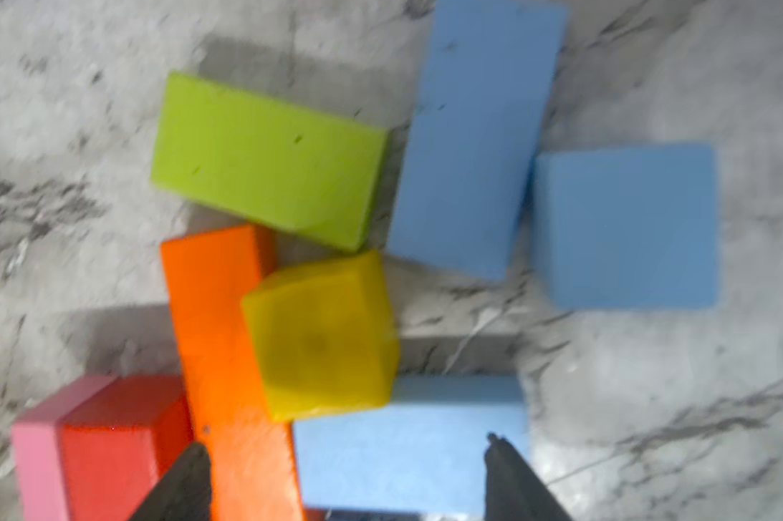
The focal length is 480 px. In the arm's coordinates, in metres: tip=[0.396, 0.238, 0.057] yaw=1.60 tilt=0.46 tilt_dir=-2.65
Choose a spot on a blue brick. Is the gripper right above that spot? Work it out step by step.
Blue brick: at (407, 454)
Going straight down, the gripper lands at: (376, 405)
Error right in the picture ≈ 0.009 m
Error up in the picture ≈ -0.011 m
Picture right, in the arm's axes = (cos(yaw), sin(yaw)) = (cos(1.60), sin(1.60)) = (-0.029, 1.000)
Picture up, in the arm's axes = (-sin(yaw), cos(yaw)) = (-1.000, -0.029)
Move = error right × picture right + error up × picture up = 0.009 × (-0.029, 1.000) + (-0.011) × (-1.000, -0.029) = (0.011, 0.009) m
Goal = tip + move = (0.396, 0.238) + (0.011, 0.009) = (0.407, 0.247) m
Distance to move = √(0.011² + 0.009²) = 0.014 m
Lined up (within 0.02 m)? 0.014 < 0.02, so yes
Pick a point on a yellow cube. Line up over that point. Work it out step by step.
Yellow cube: at (322, 333)
Going straight down, the gripper lands at: (376, 405)
Error right in the picture ≈ -0.009 m
Error up in the picture ≈ 0.022 m
Picture right, in the arm's axes = (cos(yaw), sin(yaw)) = (cos(1.60), sin(1.60)) = (-0.029, 1.000)
Picture up, in the arm's axes = (-sin(yaw), cos(yaw)) = (-1.000, -0.029)
Move = error right × picture right + error up × picture up = -0.009 × (-0.029, 1.000) + 0.022 × (-1.000, -0.029) = (-0.022, -0.010) m
Goal = tip + move = (0.396, 0.238) + (-0.022, -0.010) = (0.374, 0.228) m
Distance to move = √((-0.022)² + (-0.010)²) = 0.024 m
Lined up before the move (within 0.02 m)? 0.024 ≥ 0.02, so no
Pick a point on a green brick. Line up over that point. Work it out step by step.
Green brick: at (268, 161)
Going straight down, the gripper lands at: (376, 405)
Error right in the picture ≈ -0.028 m
Error up in the picture ≈ 0.059 m
Picture right, in the arm's axes = (cos(yaw), sin(yaw)) = (cos(1.60), sin(1.60)) = (-0.029, 1.000)
Picture up, in the arm's axes = (-sin(yaw), cos(yaw)) = (-1.000, -0.029)
Move = error right × picture right + error up × picture up = -0.028 × (-0.029, 1.000) + 0.059 × (-1.000, -0.029) = (-0.058, -0.030) m
Goal = tip + move = (0.396, 0.238) + (-0.058, -0.030) = (0.338, 0.208) m
Distance to move = √((-0.058)² + (-0.030)²) = 0.065 m
Lined up before the move (within 0.02 m)? 0.065 ≥ 0.02, so no
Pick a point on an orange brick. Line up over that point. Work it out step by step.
Orange brick: at (232, 393)
Going straight down, the gripper lands at: (376, 405)
Error right in the picture ≈ -0.040 m
Error up in the picture ≈ -0.001 m
Picture right, in the arm's axes = (cos(yaw), sin(yaw)) = (cos(1.60), sin(1.60)) = (-0.029, 1.000)
Picture up, in the arm's axes = (-sin(yaw), cos(yaw)) = (-1.000, -0.029)
Move = error right × picture right + error up × picture up = -0.040 × (-0.029, 1.000) + (-0.001) × (-1.000, -0.029) = (0.002, -0.040) m
Goal = tip + move = (0.396, 0.238) + (0.002, -0.040) = (0.398, 0.198) m
Distance to move = √(0.002² + (-0.040)²) = 0.040 m
Lined up before the move (within 0.02 m)? 0.040 ≥ 0.02, so no
